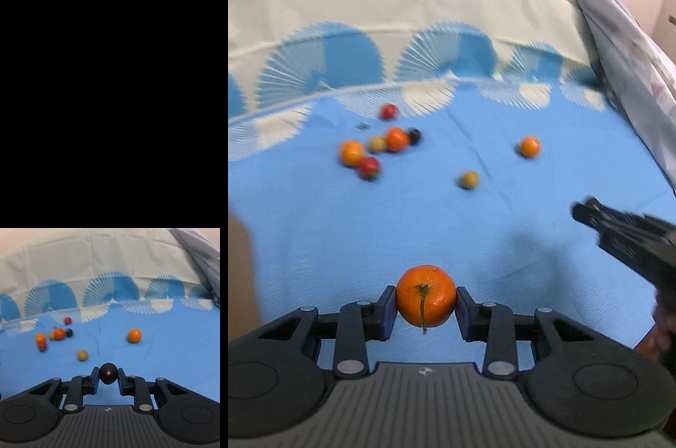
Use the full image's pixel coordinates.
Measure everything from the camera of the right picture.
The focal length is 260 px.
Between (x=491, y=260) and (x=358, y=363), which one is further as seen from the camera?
(x=491, y=260)

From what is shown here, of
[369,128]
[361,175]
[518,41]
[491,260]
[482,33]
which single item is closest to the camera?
[491,260]

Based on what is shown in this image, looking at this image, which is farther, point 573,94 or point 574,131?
point 573,94

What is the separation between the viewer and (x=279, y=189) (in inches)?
12.01

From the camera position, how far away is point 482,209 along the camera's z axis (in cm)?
34.6

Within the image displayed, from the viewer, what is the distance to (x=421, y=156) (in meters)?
0.385

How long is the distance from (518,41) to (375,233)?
637 mm

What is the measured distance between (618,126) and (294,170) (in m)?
0.855

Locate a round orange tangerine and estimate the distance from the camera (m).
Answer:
[425, 295], 0.124 m

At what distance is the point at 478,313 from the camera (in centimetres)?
10.3

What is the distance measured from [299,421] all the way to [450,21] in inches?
25.84

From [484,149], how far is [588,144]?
287 mm

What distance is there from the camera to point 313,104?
40.6 cm

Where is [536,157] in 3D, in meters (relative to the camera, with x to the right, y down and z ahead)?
(0.156, -0.120, 0.438)

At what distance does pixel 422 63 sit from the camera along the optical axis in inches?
19.72

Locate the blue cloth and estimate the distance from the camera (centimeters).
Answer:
(503,240), 32.3 centimeters

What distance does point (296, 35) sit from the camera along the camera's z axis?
31.9cm

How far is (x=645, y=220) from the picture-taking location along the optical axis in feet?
0.660

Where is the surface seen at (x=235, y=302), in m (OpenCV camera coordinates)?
(-0.204, 0.075, 0.170)
